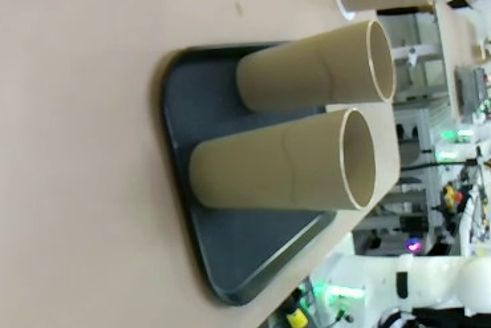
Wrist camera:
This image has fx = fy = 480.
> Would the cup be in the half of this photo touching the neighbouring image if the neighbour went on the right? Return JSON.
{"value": "yes"}
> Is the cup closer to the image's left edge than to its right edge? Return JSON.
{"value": "no"}
